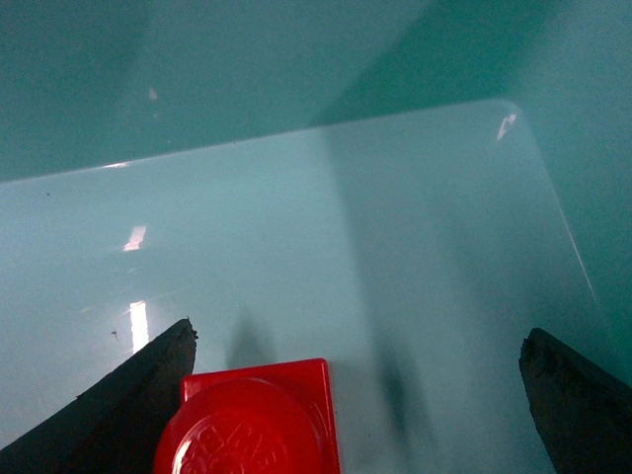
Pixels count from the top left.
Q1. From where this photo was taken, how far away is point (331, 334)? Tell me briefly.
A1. Depth: 0.120 m.

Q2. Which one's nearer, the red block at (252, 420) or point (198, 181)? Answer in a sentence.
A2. The red block at (252, 420) is closer to the camera.

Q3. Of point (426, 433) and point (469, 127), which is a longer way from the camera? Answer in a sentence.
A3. I think point (469, 127).

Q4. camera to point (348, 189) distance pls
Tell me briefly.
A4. Around 0.133 m.

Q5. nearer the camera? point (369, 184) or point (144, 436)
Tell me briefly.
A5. Point (144, 436), by the look of it.

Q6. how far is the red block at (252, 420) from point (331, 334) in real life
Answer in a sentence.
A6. It comes to 0.057 m.

